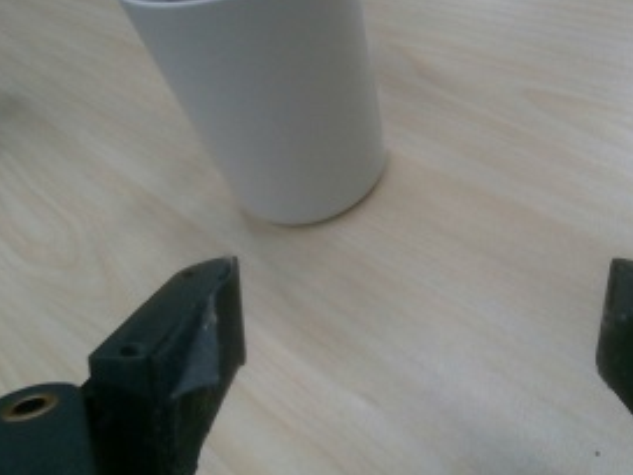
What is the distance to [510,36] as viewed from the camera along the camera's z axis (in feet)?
0.87

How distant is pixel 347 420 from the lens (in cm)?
15.6

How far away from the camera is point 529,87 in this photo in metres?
0.23

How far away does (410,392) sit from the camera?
15.6cm

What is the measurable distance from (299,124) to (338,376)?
8.5 cm

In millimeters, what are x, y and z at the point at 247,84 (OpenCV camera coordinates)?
(-21, -47, 161)

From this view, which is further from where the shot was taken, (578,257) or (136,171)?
(136,171)

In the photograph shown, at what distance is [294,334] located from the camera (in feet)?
0.60

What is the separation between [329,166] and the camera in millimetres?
191

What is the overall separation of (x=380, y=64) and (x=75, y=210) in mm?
173

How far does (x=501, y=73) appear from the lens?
246 millimetres

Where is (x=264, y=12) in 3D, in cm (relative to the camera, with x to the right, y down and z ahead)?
(-1.4, -6.2, 14.4)

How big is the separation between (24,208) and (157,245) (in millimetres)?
91

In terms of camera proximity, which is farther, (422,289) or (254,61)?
(422,289)

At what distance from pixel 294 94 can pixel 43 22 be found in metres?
0.36

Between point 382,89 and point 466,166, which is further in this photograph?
point 382,89

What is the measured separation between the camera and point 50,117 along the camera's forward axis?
32.7 centimetres

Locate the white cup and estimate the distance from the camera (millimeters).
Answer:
[266, 91], 163 millimeters
